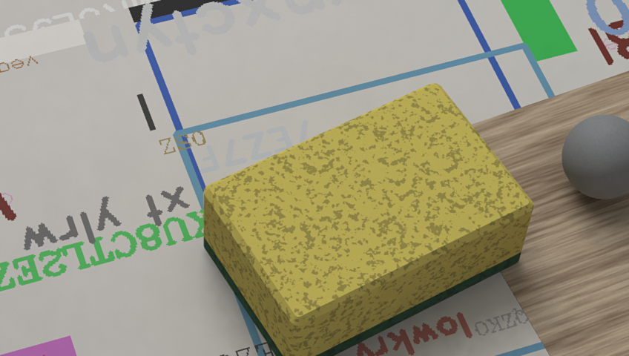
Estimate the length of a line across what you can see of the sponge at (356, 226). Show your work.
Actual size ~ 10.4 cm
Edges: (232, 290), (496, 156)
Size in pixels = sqrt((496 - 232)**2 + (290 - 156)**2) = 296 px
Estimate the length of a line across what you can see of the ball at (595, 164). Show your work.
Actual size ~ 3.0 cm
Edges: (595, 116), (595, 197)
Size in pixels = 197 - 116 = 81 px
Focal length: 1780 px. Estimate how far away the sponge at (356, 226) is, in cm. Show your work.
Distance from the camera = focal length * actual size / size in pixels = 1780 * 10.4 / 296 = 62.5 cm
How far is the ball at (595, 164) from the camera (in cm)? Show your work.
Distance from the camera = focal length * actual size / size in pixels = 1780 * 3.0 / 81 = 65.9 cm
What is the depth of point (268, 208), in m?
0.612
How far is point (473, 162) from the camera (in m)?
0.628
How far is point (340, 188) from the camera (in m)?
0.618
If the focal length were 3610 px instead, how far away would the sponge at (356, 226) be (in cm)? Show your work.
Distance from the camera = focal length * actual size / size in pixels = 3610 * 10.4 / 296 = 126.8 cm
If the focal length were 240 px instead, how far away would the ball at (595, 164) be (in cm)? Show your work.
Distance from the camera = focal length * actual size / size in pixels = 240 * 3.0 / 81 = 8.9 cm
